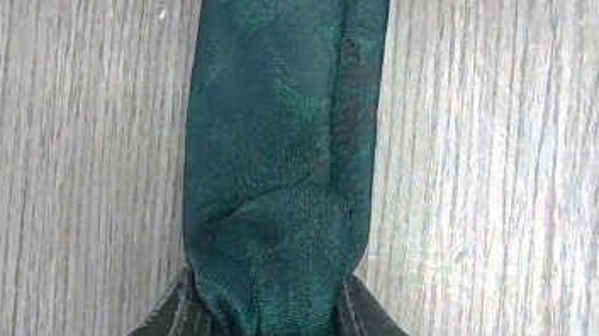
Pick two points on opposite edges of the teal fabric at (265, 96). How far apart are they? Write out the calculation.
Real span ≈ 4.2 cm
Endpoints: (192, 88), (376, 109)
Span in the image = √((376 − 192)² + (109 − 88)²) = 185 px
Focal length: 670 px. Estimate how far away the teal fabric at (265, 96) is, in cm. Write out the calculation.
Depth = focal length × real span / span in the image = 670 × 4.2 / 185 = 15.2 cm
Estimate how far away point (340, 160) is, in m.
0.15
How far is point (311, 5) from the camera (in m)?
0.15
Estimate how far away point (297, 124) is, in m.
0.15
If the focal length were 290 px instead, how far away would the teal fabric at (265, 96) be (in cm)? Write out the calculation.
Depth = focal length × real span / span in the image = 290 × 4.2 / 185 = 6.6 cm
